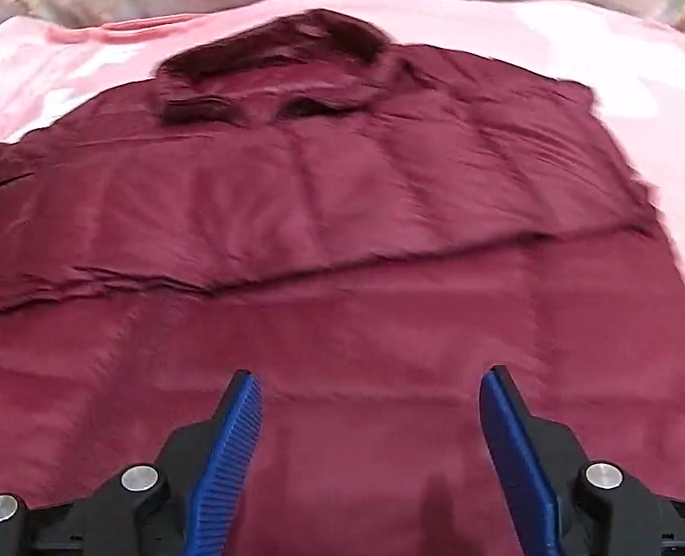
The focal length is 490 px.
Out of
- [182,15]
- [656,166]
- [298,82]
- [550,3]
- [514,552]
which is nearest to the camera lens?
[514,552]

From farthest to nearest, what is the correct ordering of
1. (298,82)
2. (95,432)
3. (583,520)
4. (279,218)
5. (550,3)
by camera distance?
(550,3)
(298,82)
(279,218)
(95,432)
(583,520)

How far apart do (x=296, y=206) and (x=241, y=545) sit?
0.607 feet

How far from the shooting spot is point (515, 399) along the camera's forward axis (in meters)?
0.098

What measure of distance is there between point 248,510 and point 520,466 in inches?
3.41

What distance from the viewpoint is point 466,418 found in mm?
153

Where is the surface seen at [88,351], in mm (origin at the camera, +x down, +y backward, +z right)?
(33, -196, -112)

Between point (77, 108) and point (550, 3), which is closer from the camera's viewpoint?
point (77, 108)

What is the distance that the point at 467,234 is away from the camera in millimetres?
230

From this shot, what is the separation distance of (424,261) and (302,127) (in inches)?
6.77

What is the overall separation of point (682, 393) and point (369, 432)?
0.115 meters

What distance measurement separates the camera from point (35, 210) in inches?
11.92

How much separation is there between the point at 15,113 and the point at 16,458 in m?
0.535

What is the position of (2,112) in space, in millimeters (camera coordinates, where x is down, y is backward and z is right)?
(-204, -498, -441)

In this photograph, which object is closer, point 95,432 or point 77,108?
point 95,432

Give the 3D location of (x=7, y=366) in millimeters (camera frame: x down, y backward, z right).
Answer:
(43, -191, -158)

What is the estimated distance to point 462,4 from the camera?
545mm

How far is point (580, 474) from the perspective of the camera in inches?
2.82

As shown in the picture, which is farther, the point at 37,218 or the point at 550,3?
the point at 550,3

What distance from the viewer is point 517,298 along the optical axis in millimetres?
195

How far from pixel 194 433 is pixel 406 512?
0.069m

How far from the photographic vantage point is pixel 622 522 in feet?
0.195

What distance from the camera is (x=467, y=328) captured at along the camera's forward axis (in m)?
0.185
